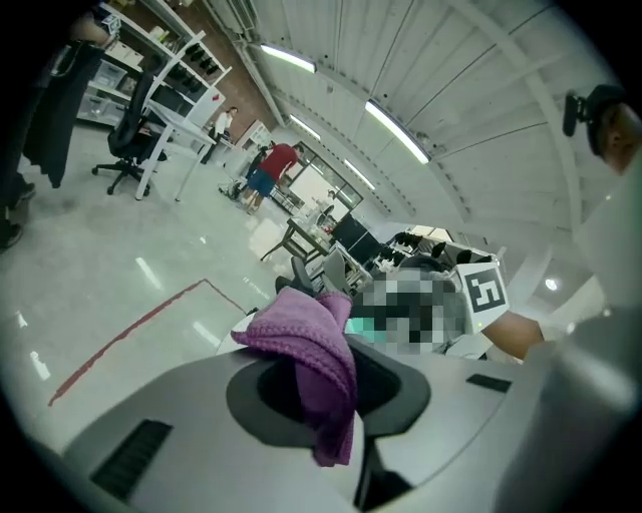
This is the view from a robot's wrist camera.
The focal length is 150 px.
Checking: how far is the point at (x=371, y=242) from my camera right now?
about 2386 millimetres
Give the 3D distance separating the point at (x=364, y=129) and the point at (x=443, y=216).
about 2548 millimetres
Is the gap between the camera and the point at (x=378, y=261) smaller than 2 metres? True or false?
false
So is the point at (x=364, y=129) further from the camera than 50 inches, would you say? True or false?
true
